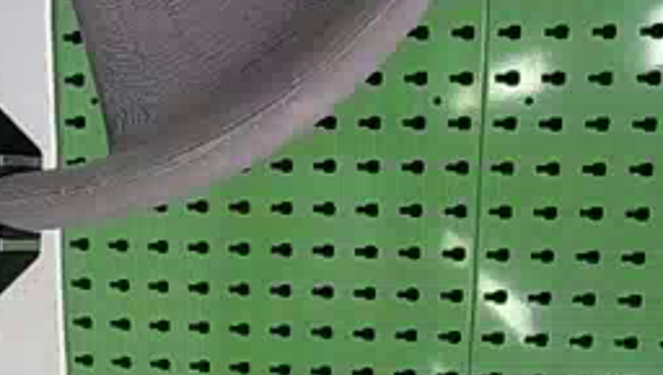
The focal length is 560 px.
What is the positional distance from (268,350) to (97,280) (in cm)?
22.6

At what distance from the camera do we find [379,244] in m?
0.657

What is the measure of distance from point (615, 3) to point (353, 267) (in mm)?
400

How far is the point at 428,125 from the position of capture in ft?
2.118

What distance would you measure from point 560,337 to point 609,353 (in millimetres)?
57

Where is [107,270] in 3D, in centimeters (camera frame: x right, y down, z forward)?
(-27.4, 10.1, 65.5)

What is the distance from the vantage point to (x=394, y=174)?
650 mm

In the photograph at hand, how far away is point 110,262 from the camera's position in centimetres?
65.4

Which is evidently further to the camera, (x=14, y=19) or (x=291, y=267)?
(x=291, y=267)

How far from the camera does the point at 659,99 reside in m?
0.646

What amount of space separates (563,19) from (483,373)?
0.407 metres

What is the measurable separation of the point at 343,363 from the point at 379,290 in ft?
0.324

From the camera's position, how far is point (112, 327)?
66.1 cm

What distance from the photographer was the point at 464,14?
63.5cm

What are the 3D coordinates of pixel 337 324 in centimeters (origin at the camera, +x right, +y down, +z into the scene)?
(0.6, 16.3, 66.5)

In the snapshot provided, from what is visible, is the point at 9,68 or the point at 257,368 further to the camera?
the point at 257,368

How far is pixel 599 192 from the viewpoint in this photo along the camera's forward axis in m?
0.654

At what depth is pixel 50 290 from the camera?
63.1 centimetres

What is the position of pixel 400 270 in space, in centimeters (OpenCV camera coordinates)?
(7.7, 9.6, 66.0)

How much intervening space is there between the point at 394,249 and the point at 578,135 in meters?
0.235

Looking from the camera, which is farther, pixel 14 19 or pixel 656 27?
pixel 656 27
